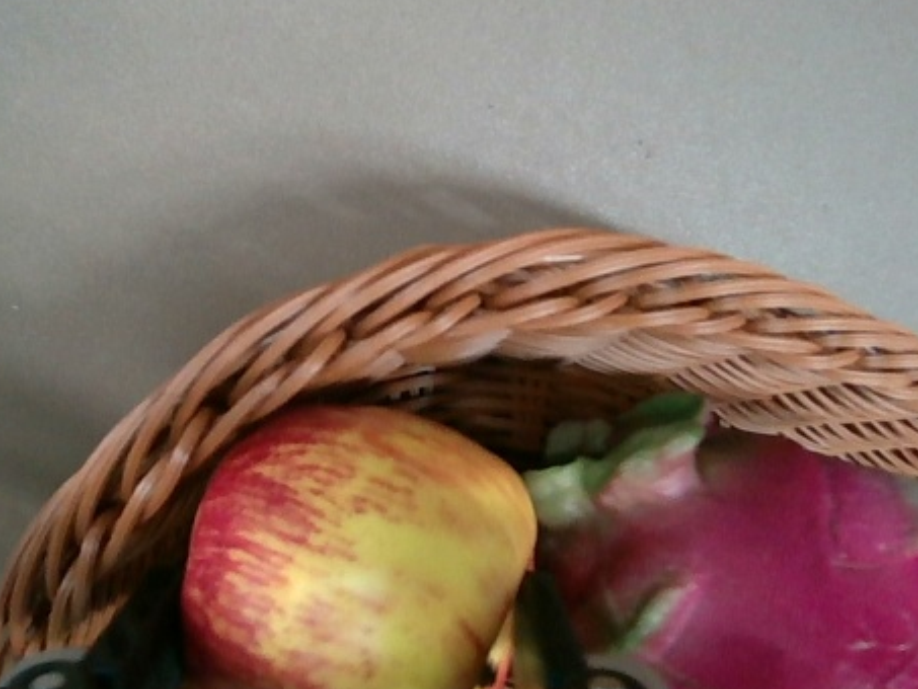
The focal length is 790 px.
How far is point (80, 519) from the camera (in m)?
0.142
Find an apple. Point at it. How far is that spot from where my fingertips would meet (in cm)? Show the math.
Where the fingertips would meet: pixel (350, 636), depth ≈ 16.4 cm
Apple: pixel (353, 604), depth ≈ 12.9 cm
Forward = object depth − fingertip depth = 12.9 − 16.4 = -3.5 cm
Right of the fingertips ≈ 0.3 cm
Down from the fingertips ≈ -1.8 cm
Straight-line distance = √(forward² + right² + down²) = √((-3.5)² + 0.3² + (-1.8)²) = 3.9 cm
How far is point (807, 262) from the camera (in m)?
0.228
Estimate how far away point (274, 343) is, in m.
0.139
